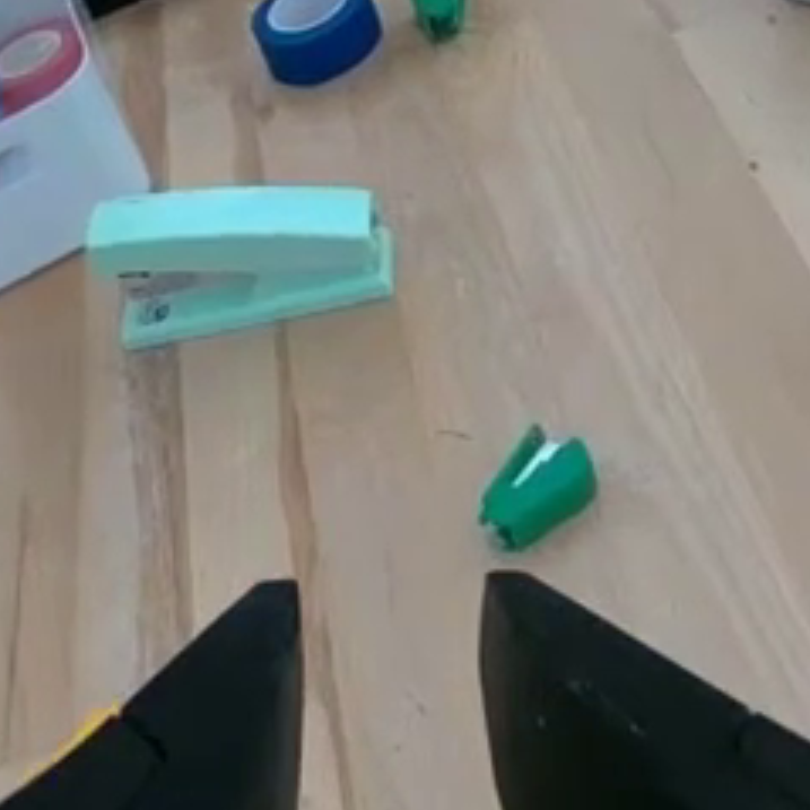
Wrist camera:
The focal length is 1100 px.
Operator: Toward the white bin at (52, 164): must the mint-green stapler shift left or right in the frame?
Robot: left
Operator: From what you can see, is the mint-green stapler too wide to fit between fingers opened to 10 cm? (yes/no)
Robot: no
